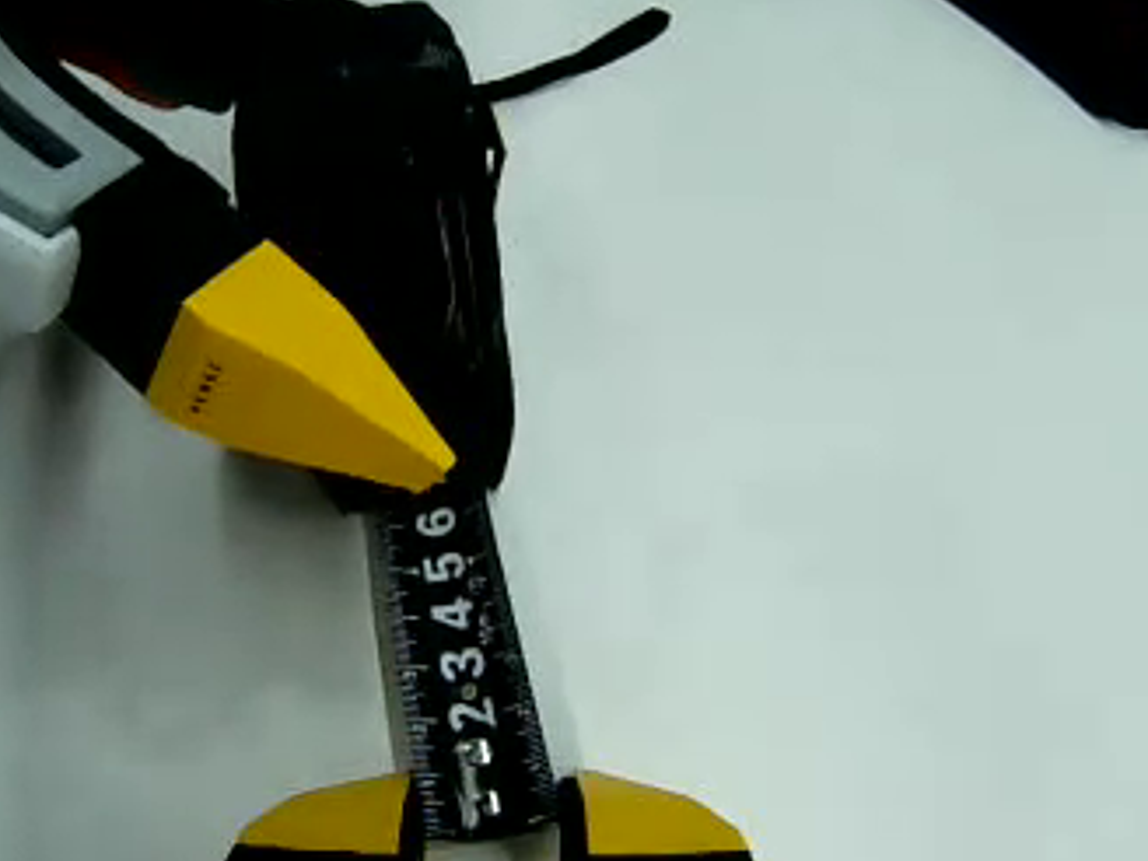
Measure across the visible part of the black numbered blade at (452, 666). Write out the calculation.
True size ≈ 2.3 cm
Edges: (394, 681), (519, 649)
Size in pixels = √((519 - 394)² + (681 - 649)²) = 129 px
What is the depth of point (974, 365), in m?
0.168
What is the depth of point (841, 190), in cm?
20.6
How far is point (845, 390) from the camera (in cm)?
16.7
